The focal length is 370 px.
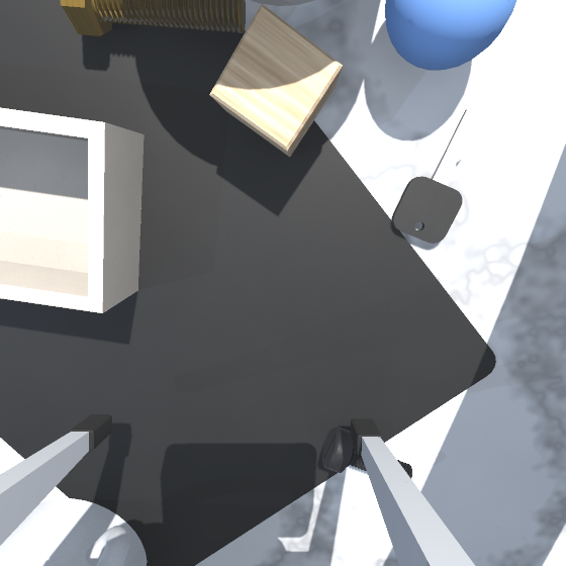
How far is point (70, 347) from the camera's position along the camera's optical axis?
0.594ft

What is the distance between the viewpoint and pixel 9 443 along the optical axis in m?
0.197

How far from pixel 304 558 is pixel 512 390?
14.4 centimetres

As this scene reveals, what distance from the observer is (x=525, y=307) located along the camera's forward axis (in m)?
0.166

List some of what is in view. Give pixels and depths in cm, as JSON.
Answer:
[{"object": "bolt", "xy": [346, 453], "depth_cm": 16.8}, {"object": "block", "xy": [276, 81], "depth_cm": 11.9}, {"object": "key", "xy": [436, 191], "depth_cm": 15.2}, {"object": "tray", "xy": [61, 210], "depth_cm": 16.1}]

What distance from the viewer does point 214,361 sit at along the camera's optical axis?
0.588 feet

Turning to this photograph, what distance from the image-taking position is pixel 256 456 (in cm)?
19.2

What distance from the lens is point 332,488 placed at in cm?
19.6

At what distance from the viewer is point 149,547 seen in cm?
21.0

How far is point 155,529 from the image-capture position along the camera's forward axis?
0.207 metres

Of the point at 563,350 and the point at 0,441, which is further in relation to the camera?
the point at 0,441

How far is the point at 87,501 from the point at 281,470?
109 millimetres

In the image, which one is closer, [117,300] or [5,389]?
[117,300]

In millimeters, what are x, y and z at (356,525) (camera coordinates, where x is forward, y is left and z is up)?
(201, -39, -130)

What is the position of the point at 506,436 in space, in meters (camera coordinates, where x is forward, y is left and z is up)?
(0.183, -0.109, -0.075)

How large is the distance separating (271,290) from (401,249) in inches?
2.35

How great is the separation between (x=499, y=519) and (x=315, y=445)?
4.15 inches

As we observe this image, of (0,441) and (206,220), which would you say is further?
(0,441)
